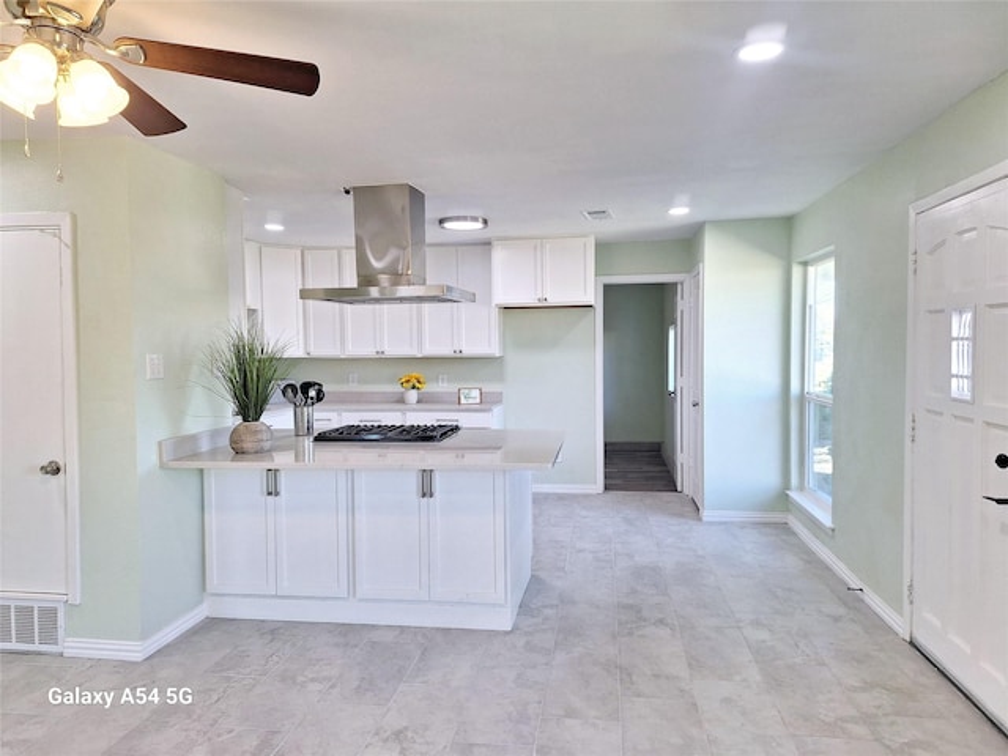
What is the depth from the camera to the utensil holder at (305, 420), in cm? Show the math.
Edges: (303, 405), (303, 436)
True size across the view: about 19.1 cm
Size in pixels = 436 - 405 = 31 px
Focal length: about 630 px
Distance from the camera = focal length * true size / size in pixels = 630 * 19.1 / 31 = 388.2 cm
